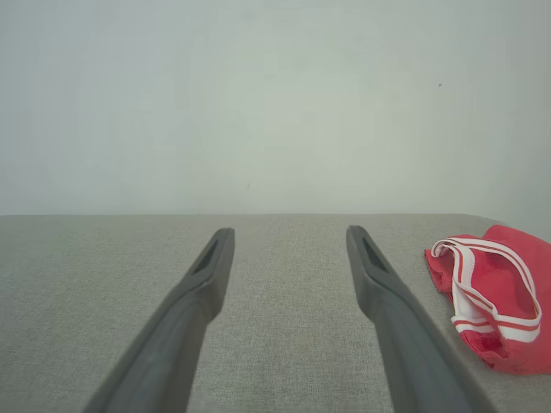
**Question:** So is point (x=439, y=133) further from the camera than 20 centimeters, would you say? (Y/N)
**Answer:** Y

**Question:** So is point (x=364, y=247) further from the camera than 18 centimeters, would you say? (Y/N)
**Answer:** N

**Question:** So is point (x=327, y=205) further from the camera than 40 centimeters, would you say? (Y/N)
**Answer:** Y

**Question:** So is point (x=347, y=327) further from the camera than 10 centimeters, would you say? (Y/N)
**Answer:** Y

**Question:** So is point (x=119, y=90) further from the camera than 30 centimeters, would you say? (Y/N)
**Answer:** Y

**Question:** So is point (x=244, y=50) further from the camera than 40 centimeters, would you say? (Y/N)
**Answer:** Y

